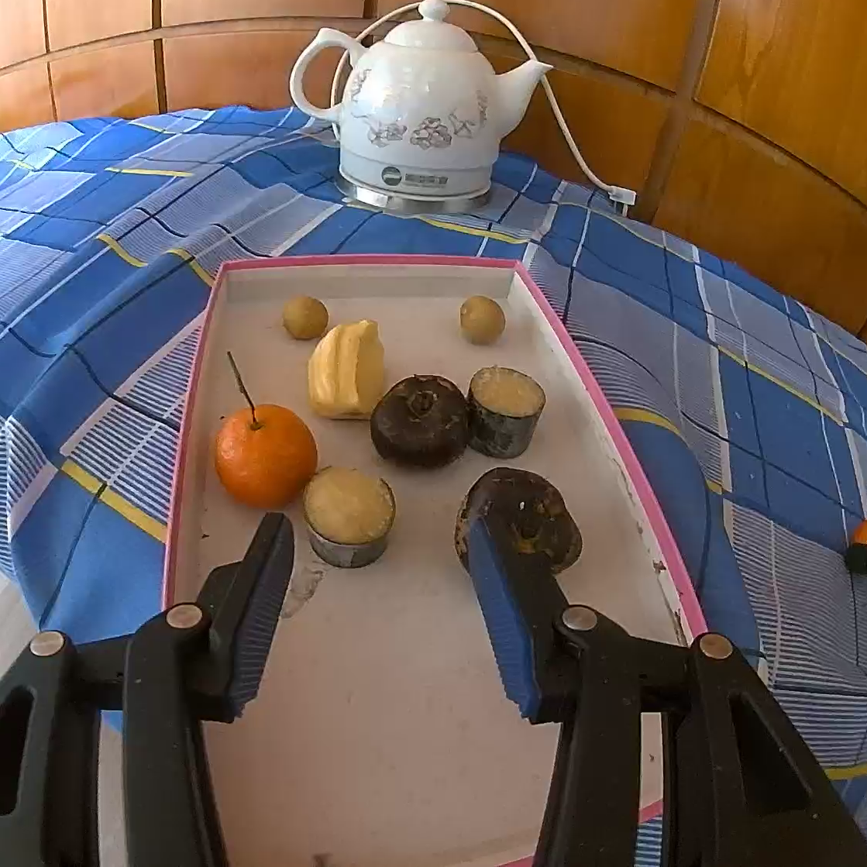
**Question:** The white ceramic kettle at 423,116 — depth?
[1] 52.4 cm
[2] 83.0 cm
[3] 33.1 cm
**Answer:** 3

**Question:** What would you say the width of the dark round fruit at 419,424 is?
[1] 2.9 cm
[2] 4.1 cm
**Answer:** 2

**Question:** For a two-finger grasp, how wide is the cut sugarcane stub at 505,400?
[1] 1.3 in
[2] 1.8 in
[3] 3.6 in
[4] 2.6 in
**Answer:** 1

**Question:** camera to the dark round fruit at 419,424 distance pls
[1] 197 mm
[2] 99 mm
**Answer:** 1

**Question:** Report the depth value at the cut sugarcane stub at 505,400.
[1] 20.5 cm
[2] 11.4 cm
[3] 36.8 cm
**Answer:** 1

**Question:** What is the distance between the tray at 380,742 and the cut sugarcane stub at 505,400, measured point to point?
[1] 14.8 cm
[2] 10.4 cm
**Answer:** 1

